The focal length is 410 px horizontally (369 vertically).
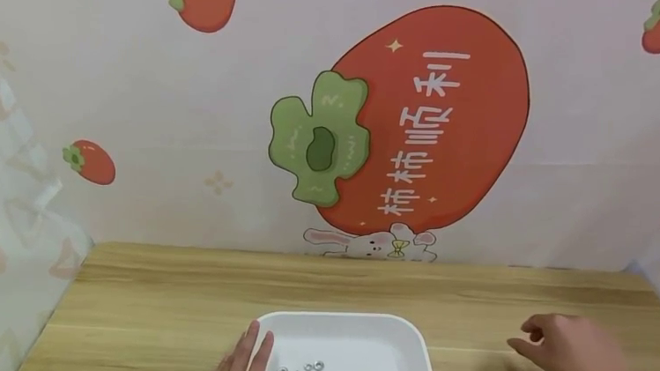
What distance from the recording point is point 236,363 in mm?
489

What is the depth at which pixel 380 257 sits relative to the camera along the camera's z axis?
2.459 feet

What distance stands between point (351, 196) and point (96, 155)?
370 mm

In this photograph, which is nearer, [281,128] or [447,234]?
[281,128]

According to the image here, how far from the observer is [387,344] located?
0.597 metres

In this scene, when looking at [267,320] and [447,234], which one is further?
[447,234]

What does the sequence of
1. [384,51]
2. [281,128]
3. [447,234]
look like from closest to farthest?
[384,51] → [281,128] → [447,234]

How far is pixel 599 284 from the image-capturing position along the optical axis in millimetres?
749

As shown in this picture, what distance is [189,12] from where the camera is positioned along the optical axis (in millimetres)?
425

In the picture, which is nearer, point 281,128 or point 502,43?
point 502,43

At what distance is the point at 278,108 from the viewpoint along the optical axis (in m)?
0.525

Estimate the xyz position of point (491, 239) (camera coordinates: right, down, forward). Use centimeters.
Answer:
(27.5, 10.3, 71.5)

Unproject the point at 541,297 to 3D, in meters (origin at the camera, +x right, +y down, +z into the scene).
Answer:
(0.363, 0.215, 0.715)

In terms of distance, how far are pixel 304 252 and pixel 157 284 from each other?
0.839ft

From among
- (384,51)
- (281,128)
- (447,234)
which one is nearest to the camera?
(384,51)

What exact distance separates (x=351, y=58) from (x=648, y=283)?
2.350ft

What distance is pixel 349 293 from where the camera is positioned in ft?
2.244

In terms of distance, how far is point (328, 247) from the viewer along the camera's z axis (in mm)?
742

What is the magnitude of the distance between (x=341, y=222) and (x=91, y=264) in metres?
0.428

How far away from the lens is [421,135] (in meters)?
0.562

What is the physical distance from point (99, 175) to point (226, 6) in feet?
1.129

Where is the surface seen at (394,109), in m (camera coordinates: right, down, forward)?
(0.079, -0.104, 0.527)

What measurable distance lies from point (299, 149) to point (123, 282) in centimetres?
38.4
